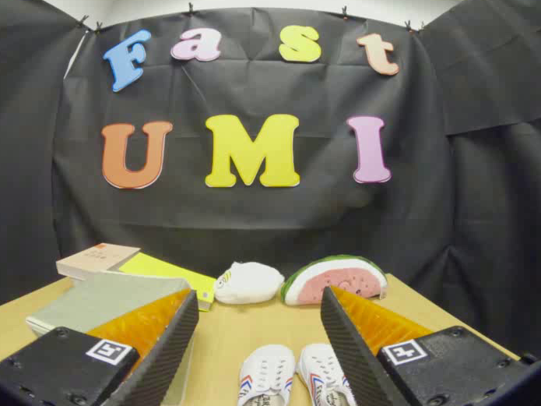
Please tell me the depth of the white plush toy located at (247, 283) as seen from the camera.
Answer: The white plush toy located at (247, 283) sits about 616 millimetres away.
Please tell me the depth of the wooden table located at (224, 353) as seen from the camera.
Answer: The wooden table located at (224, 353) sits about 388 millimetres away.
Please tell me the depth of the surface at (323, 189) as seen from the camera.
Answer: The surface at (323, 189) sits about 914 millimetres away.
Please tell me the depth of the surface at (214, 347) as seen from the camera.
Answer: The surface at (214, 347) sits about 408 millimetres away.
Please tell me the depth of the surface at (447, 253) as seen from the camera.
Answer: The surface at (447, 253) sits about 939 millimetres away.
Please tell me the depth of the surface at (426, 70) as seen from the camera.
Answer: The surface at (426, 70) sits about 845 millimetres away.
